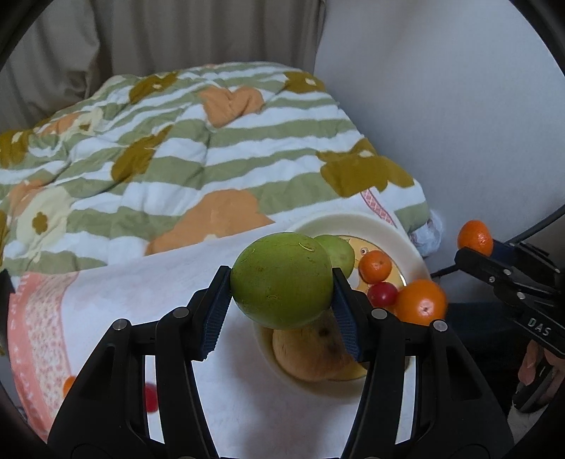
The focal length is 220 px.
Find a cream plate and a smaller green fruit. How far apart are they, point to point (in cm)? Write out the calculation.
Cream plate: pixel (353, 221), depth ≈ 23.6 cm
Smaller green fruit: pixel (337, 249), depth ≈ 18.7 cm
Offset in the image plane ≈ 3.9 cm
Depth offset = 23.6 - 18.7 = 4.9 cm
Total distance = √(offset in the image plane² + depth offset²) = √(3.9² + 4.9²) = 6.3 cm
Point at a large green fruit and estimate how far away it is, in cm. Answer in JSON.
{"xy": [281, 274], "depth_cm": 9.0}
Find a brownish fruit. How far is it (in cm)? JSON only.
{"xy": [314, 353], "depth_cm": 12.7}
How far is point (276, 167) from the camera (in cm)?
48.8
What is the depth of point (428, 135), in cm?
55.7
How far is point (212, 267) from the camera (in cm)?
22.1
